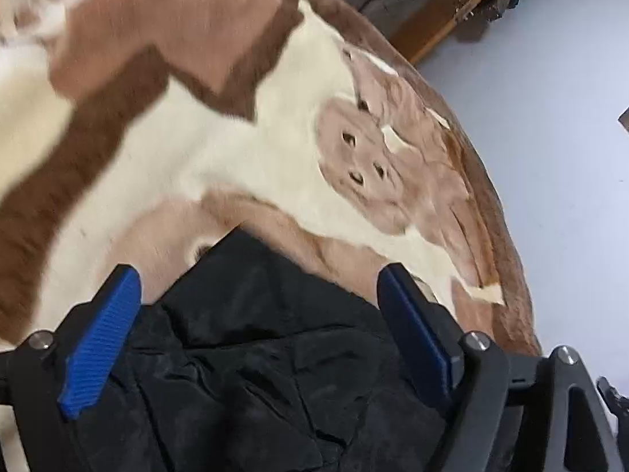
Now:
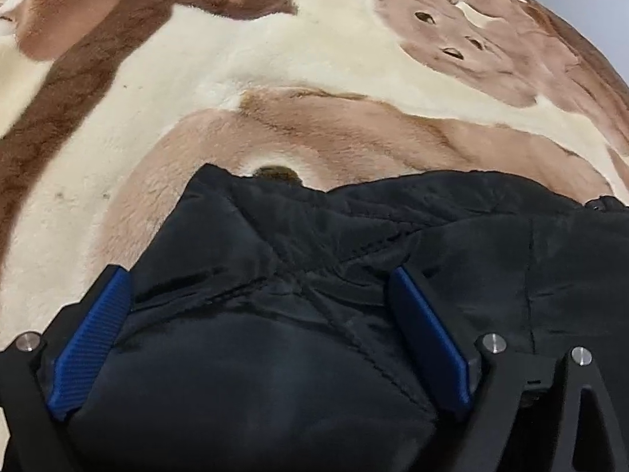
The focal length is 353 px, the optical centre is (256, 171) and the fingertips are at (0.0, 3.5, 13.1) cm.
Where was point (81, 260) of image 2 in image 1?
[94, 280]
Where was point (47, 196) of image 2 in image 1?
[74, 230]
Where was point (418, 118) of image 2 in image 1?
[308, 233]
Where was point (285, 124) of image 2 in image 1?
[225, 218]
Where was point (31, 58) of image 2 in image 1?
[57, 92]
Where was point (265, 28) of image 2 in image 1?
[230, 127]
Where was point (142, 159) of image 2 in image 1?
[135, 220]
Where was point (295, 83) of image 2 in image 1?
[238, 186]
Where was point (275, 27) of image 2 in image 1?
[237, 128]
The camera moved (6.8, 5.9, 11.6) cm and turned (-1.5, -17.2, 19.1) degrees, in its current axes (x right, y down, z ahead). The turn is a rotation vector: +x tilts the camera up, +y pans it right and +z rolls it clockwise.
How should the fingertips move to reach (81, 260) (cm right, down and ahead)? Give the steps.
Match in image 1: (94, 280)
Lens distortion: large, but it mostly cancels out here
Without the rotation = (94, 280) rotated by (1.5, 17.2, -19.1) degrees = (247, 289)
Shift in x = 247 - 81 = 166 px
Pixels from centre = 247 - 256 = -9 px
Depth = (focal length * move right - pixels from centre * move ahead) / shift = (353 * 6.8 - (-9) * 11.6) / 166 = (2400.4 - (-104.4)) / 166 = 2504.8 / 166 = 15.1 cm
Right of the camera: about -8.4 cm
Down from the camera: about 4.3 cm
Offset = (right, down, depth) - fingertips = (-8.4, 4.3, 15.1) - (0.0, 3.5, 13.1) = (-8.4, 0.8, 2.0) cm
Would the fingertips close on that exact spot? no
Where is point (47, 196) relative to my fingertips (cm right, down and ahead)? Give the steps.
Match in image 1: (74, 230)
Lens distortion: large, but it mostly cancels out here
Without the rotation = (74, 230) rotated by (1.5, 17.2, -19.1) degrees = (216, 250)
Shift in x = 216 - 47 = 169 px
Pixels from centre = 216 - 256 = -40 px
Depth = (focal length * move right - pixels from centre * move ahead) / shift = (353 * 6.8 - (-40) * 11.6) / 169 = (2400.4 - (-464)) / 169 = 2864.4 / 169 = 16.9 cm
Right of the camera: about -11.5 cm
Down from the camera: about 1.4 cm
Offset = (right, down, depth) - fingertips = (-11.5, 1.4, 16.9) - (0.0, 3.5, 13.1) = (-11.5, -2.1, 3.8) cm
Would the fingertips close on that exact spot? no
